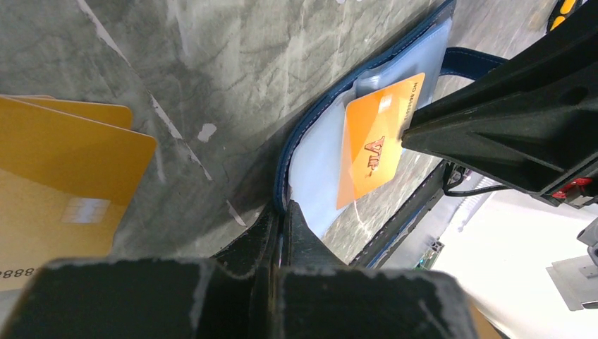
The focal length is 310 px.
**Question:** How far left/right must the TCP travel to sit in line with the gold card at (x=75, y=160)?
**Answer:** 5 cm left.

**Question:** My fingers vs the orange-gold credit card at (x=379, y=114): how far apart, left to right?
**Answer:** 5 cm right.

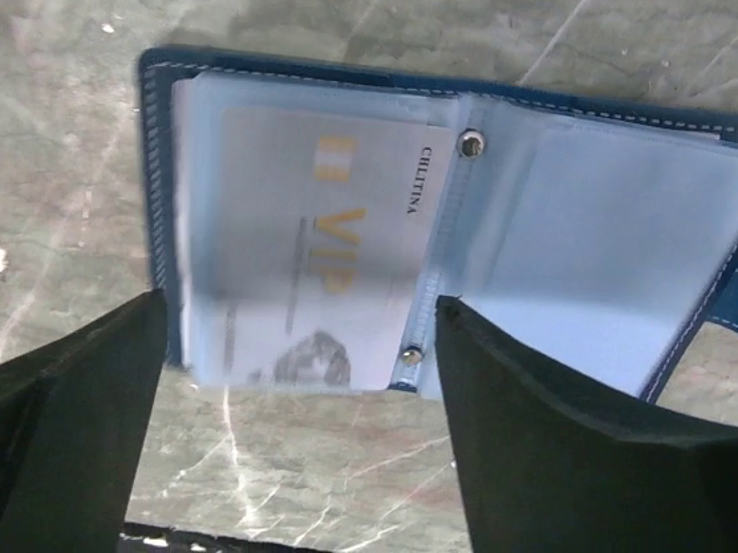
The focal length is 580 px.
**Question:** How far left/right must the TCP travel to sit in line with the card holder at (x=596, y=211)?
**Answer:** 7 cm right.

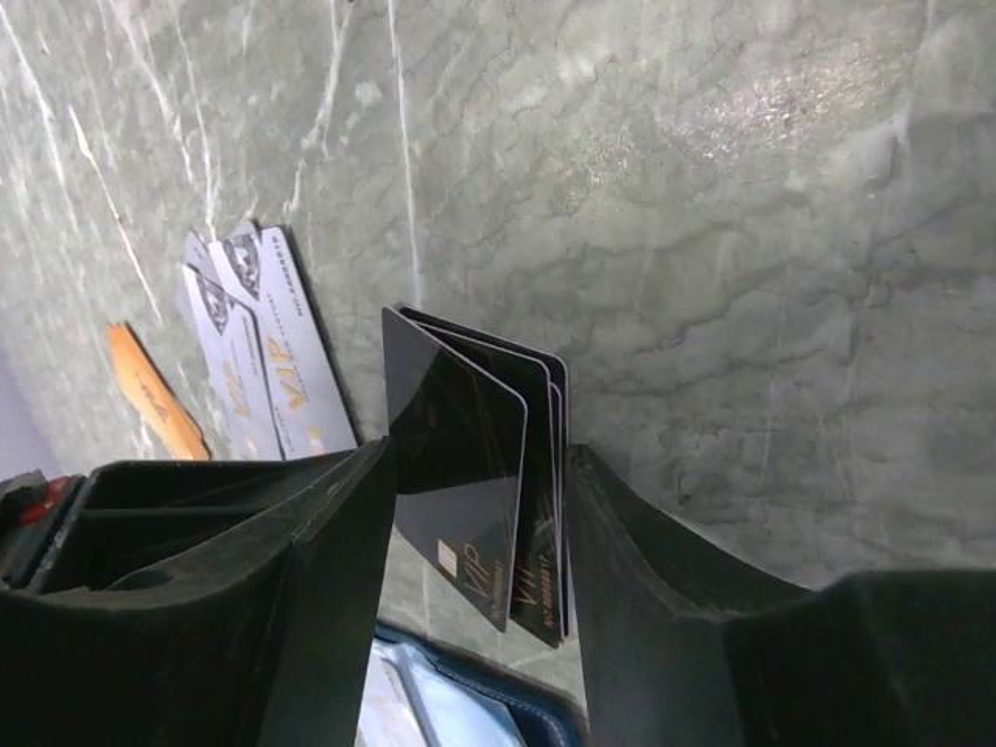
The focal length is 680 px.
**Question:** How far left/right must the TCP travel to sit in line with the silvery VIP card at (x=256, y=260)?
**Answer:** 7 cm left.

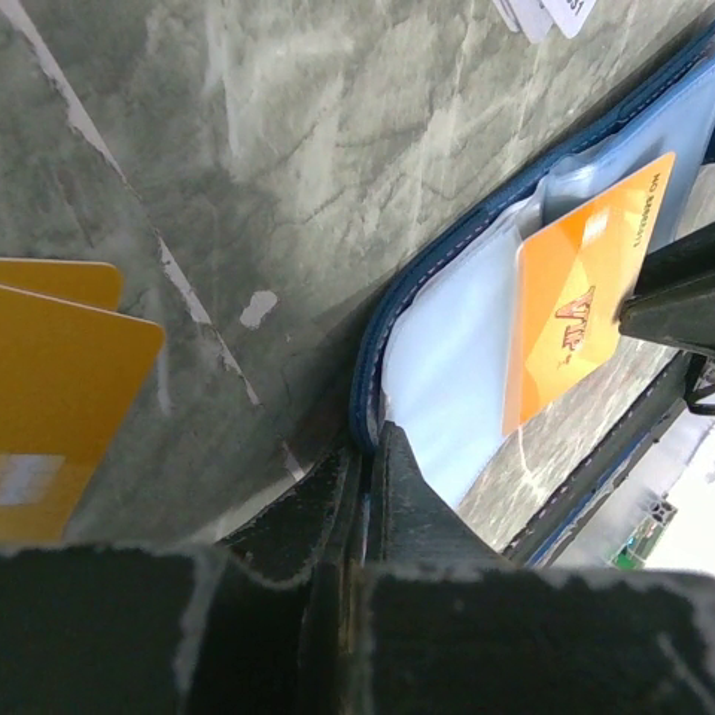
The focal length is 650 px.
**Question:** How far left/right must the TCP travel to sit in line with the orange-gold credit card at (x=581, y=259)?
**Answer:** 5 cm right.

